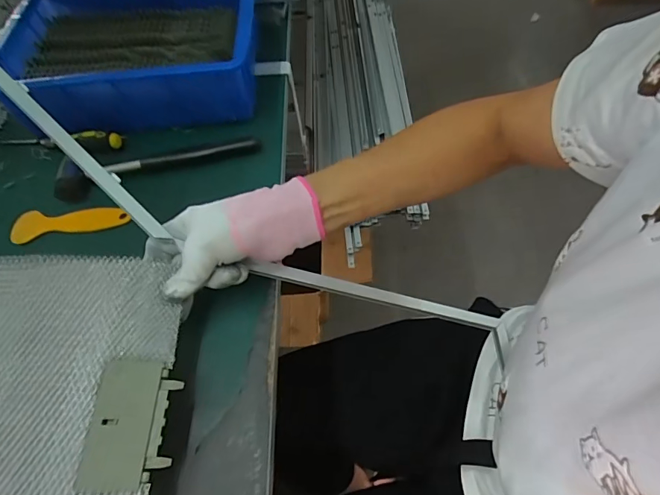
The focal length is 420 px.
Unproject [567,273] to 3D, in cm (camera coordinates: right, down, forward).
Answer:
(15.8, 1.7, 27.4)

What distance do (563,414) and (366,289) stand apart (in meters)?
0.200

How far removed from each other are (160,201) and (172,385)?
24.2 cm

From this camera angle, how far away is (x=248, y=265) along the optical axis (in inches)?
14.52

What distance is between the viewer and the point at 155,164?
478mm

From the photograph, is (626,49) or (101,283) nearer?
(626,49)

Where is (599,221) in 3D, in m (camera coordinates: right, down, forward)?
(0.173, -0.017, 0.261)

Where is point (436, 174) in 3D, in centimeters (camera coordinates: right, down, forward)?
(10.0, -6.8, 38.5)

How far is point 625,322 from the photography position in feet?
0.706

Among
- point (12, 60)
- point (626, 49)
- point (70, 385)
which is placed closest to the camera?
point (626, 49)

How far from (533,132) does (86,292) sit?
403 millimetres

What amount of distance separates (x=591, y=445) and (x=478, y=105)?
280 millimetres

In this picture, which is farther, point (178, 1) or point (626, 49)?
point (178, 1)

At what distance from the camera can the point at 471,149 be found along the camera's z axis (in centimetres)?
37.5

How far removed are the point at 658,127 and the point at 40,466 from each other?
0.445 m

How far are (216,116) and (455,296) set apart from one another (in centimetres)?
84.7

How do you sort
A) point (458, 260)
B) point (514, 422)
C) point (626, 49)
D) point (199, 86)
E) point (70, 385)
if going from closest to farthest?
point (626, 49) → point (514, 422) → point (70, 385) → point (199, 86) → point (458, 260)

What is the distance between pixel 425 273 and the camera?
111.2 centimetres

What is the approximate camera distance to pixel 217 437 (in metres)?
0.342

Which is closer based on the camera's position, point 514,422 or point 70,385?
point 514,422

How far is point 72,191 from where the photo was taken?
0.455m

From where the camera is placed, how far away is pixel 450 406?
1.486 ft

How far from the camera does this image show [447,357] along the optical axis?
488 millimetres
